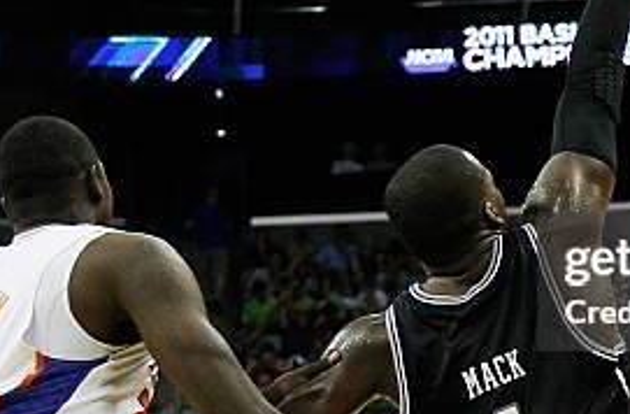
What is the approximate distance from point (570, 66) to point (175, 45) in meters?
17.4

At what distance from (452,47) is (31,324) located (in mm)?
18065

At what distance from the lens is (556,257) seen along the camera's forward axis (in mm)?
4659

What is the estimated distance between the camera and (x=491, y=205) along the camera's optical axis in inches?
179

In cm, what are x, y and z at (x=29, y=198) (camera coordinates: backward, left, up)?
(-451, 64, 2)

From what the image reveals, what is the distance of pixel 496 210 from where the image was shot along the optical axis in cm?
457

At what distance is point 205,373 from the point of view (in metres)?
4.10

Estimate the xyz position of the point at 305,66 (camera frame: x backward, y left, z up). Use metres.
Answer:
(-22.41, 0.10, 1.57)

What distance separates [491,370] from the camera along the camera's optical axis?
450cm

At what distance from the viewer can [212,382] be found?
411 centimetres

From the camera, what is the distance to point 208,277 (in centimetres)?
2203

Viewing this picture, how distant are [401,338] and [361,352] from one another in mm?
111

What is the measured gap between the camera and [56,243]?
14.5 ft

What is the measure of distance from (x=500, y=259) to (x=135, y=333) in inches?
33.4

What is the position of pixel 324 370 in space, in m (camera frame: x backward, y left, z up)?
(-4.75, -0.02, -0.38)

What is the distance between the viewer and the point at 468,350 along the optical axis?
4525 mm
